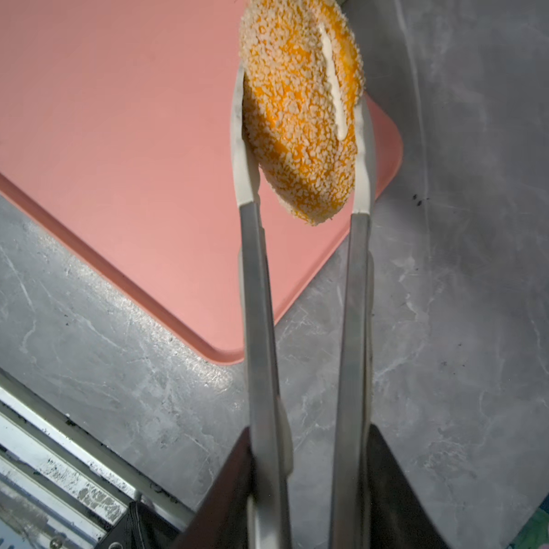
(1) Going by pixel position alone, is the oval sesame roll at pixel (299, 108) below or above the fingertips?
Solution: above
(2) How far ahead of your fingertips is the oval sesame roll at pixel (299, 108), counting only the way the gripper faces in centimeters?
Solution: 6.9 cm
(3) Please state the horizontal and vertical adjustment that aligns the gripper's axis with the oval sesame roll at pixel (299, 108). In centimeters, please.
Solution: 0.1 cm left, 8.5 cm up
